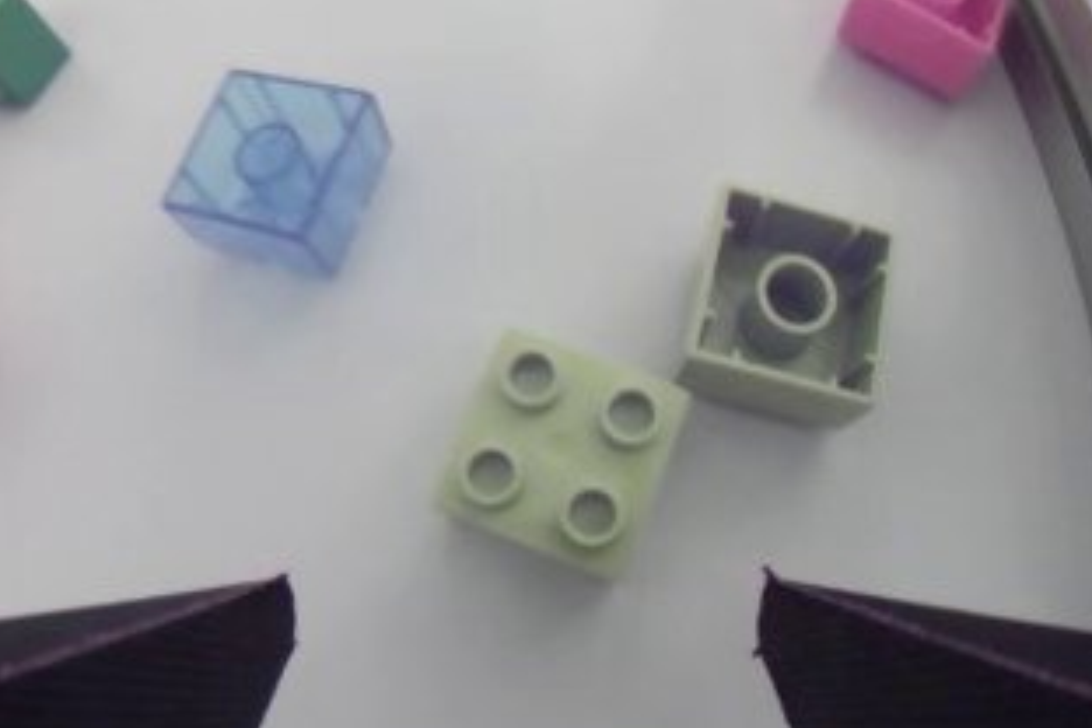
Looking at the lime-green duplo brick seen at <561, 456>, how wide is it, in centimeters? Answer in JSON.
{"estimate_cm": 3.0}

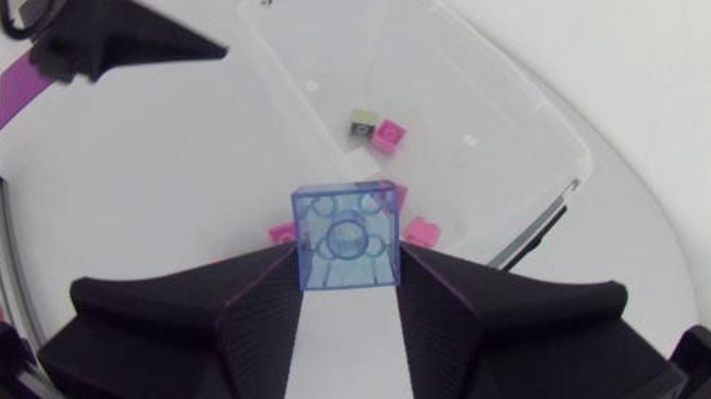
Looking at the translucent blue brick, how wide is it, in centimeters? Answer in JSON.
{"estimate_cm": 3.0}

